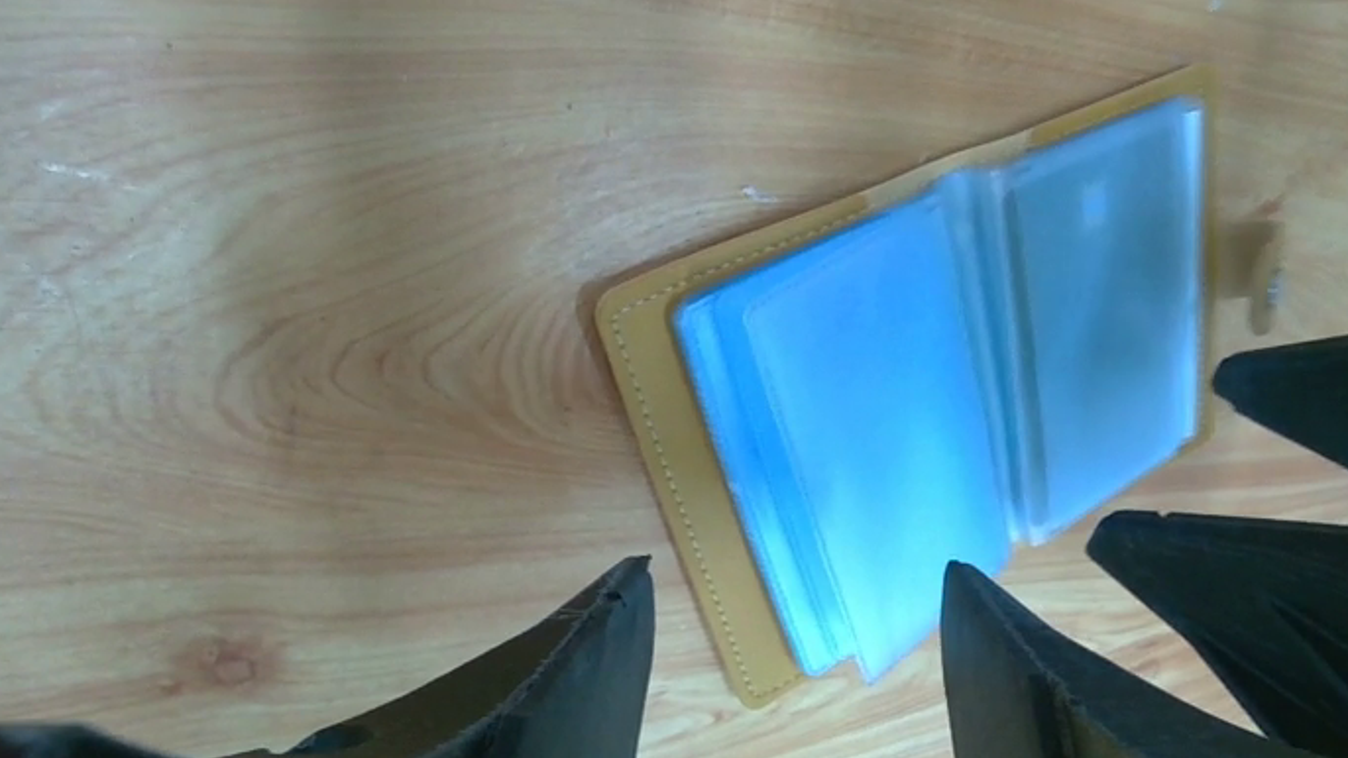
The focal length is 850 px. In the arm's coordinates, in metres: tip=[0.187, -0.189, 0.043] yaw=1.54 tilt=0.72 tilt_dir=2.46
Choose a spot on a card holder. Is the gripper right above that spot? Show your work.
Card holder: pixel (906, 368)
Where the gripper would land: (713, 505)
Error right in the image ~ 0.040 m
Error up in the image ~ 0.028 m
Image right, in the arm's axes = (cos(yaw), sin(yaw)) = (cos(1.54), sin(1.54)) = (0.031, 1.000)
Image up, in the arm's axes = (-sin(yaw), cos(yaw)) = (-1.000, 0.031)
Move = error right * image right + error up * image up = 0.040 * (0.031, 1.000) + 0.028 * (-1.000, 0.031) = (-0.027, 0.041) m
Goal = tip + move = (0.187, -0.189) + (-0.027, 0.041) = (0.160, -0.148) m
Distance to move = sqrt((-0.027)**2 + 0.041**2) = 0.049 m
Lined up (within 0.02 m)? 0.049 >= 0.02, so no
